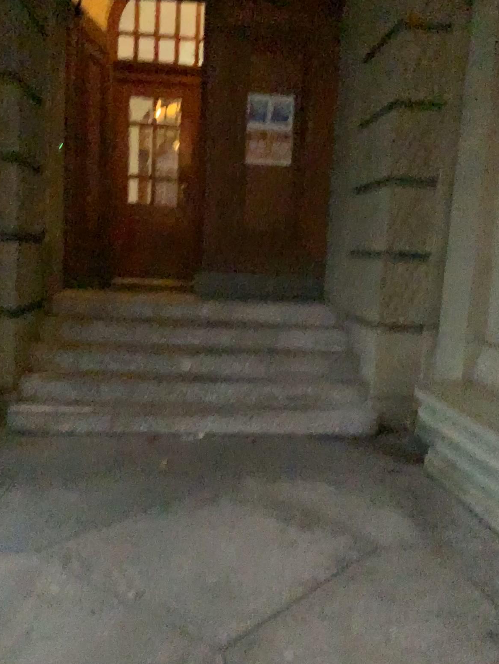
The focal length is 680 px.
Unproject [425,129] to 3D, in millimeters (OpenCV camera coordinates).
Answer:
(1207, -1385, 4625)

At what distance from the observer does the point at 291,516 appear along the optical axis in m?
3.07

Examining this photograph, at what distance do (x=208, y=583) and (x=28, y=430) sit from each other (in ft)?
7.02

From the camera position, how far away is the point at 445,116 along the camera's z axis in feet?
15.1

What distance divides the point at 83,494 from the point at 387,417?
2.37 meters

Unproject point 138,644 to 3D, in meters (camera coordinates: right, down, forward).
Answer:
(-0.34, 0.94, 2.05)

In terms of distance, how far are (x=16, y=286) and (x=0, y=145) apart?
0.91 m

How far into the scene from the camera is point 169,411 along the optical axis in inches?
179

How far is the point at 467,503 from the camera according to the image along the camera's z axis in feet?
10.7

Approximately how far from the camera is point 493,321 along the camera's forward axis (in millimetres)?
4017

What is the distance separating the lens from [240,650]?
6.70 ft

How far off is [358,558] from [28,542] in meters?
1.31

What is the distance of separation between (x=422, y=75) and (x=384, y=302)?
156 cm

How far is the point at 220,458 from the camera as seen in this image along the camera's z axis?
3843 millimetres

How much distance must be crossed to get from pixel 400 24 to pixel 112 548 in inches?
153

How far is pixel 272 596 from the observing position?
2.37m

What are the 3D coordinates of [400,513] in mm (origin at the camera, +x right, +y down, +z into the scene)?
(701, 844, 3161)

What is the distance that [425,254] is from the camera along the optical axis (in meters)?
4.72
